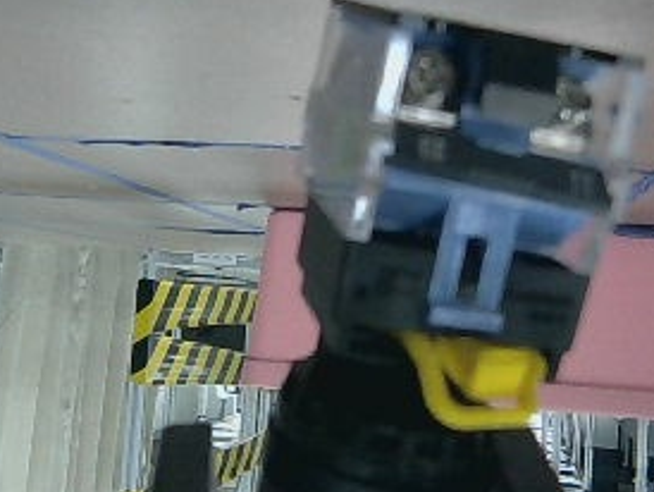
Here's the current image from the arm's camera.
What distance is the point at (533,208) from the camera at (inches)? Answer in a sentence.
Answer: Measured from the camera, the point at (533,208) is 4.9 in away.
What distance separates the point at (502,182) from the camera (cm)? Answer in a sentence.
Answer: The point at (502,182) lies at roughly 12.2 cm from the camera.
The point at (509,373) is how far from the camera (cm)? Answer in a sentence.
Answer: Along the camera's viewing axis, the point at (509,373) is 12.6 cm out.
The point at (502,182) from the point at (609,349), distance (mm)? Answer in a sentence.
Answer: Taking depth into account, the point at (502,182) and the point at (609,349) are 511 mm apart.
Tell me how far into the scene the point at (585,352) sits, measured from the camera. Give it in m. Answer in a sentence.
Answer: Measured from the camera, the point at (585,352) is 0.613 m away.
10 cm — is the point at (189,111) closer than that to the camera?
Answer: No
